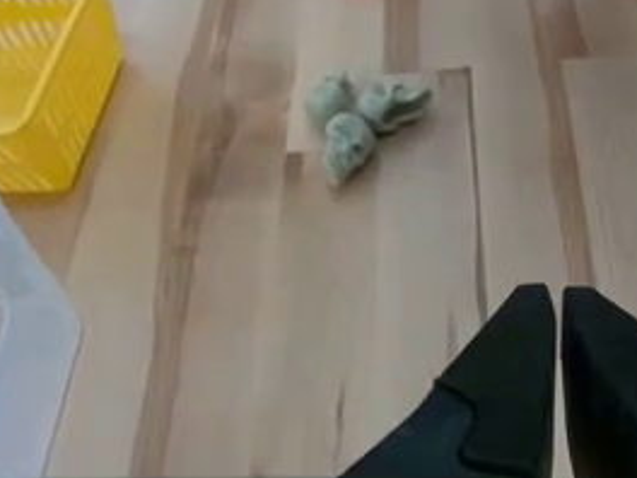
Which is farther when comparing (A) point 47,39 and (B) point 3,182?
(A) point 47,39

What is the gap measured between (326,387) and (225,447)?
41 millimetres

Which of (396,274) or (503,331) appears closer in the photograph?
(503,331)

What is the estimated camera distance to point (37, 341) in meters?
0.309

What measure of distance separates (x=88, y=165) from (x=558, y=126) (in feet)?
0.718

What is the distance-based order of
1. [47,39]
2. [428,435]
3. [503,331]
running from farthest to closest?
[47,39], [503,331], [428,435]

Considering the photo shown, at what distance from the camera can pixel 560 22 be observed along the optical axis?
373 millimetres

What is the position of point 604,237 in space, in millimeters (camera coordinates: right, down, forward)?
(116, 0, 304)

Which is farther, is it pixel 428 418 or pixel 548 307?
pixel 548 307

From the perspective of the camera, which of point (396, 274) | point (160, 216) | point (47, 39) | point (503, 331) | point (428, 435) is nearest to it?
point (428, 435)

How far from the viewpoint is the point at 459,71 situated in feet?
1.216

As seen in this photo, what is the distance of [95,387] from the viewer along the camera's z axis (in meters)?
0.326

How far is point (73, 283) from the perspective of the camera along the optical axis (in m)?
0.356

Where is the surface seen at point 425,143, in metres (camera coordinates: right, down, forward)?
(0.049, -0.043, 0.352)

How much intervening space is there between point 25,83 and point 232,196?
0.144 metres

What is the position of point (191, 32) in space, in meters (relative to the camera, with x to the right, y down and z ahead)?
(-0.064, -0.109, 0.428)

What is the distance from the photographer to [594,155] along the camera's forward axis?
0.326 meters

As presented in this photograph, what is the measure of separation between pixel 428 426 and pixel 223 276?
0.276 m

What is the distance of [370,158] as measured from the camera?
13.98 inches

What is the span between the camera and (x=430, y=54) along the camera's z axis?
382mm

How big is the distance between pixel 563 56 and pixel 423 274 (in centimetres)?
13.5

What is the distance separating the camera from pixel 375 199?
34.2 cm

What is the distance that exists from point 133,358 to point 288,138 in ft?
0.382
